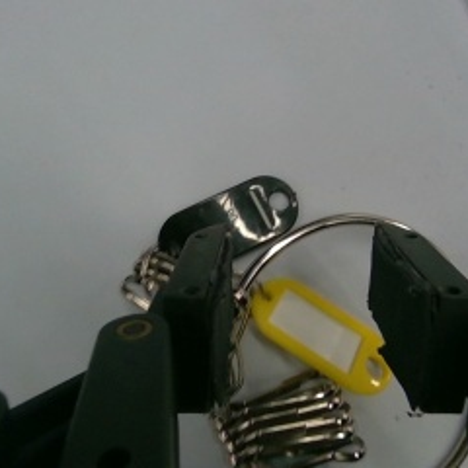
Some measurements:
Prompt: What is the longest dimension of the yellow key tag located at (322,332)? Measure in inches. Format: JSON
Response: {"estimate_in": 2.0}

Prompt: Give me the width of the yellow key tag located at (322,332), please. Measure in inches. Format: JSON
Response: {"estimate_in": 0.8}

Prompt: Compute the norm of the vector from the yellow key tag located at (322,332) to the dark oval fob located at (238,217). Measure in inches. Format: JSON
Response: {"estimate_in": 1.8}

